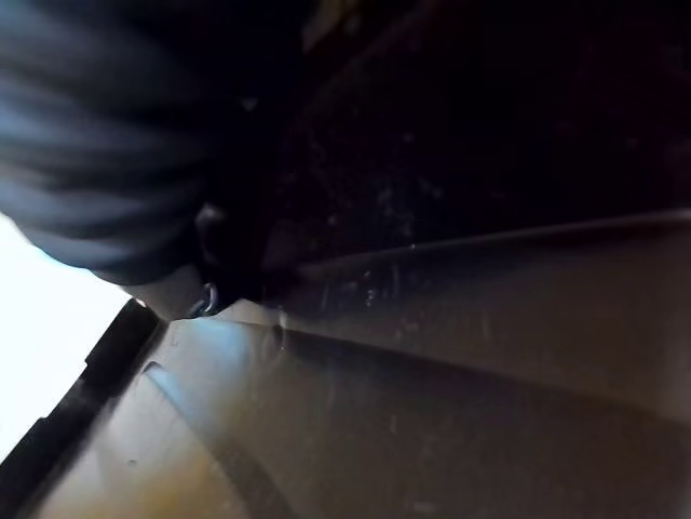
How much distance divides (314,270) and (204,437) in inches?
2.25

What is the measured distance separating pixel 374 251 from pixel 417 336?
2.5 cm

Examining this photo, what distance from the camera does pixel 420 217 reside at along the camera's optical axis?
71mm

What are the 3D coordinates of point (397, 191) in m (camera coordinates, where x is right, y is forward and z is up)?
(0.015, 0.073, 0.018)

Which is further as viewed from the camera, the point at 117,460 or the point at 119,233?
the point at 117,460

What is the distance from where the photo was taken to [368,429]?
62 mm

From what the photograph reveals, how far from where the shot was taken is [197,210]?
3.05 inches

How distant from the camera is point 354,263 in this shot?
84mm

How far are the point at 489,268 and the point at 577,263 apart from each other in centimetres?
1.3

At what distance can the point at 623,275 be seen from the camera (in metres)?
0.047

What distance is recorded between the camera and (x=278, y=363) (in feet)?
0.300

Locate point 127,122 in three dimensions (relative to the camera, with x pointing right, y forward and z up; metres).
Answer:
(-0.032, 0.054, 0.024)

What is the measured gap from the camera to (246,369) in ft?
0.327

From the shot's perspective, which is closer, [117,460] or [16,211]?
[16,211]

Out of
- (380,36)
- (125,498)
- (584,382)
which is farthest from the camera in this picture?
(125,498)

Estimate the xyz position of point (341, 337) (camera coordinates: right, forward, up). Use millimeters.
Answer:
(3, 79, -14)

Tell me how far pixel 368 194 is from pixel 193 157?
0.125ft

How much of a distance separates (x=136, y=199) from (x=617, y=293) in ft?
0.260

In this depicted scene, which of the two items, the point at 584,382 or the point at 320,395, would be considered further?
the point at 320,395

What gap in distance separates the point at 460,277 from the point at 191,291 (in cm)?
7.3

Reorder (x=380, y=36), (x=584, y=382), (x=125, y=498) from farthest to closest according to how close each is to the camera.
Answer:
(x=125, y=498) > (x=380, y=36) > (x=584, y=382)

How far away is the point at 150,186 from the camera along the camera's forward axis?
2.50 inches

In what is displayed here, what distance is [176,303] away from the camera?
0.319ft
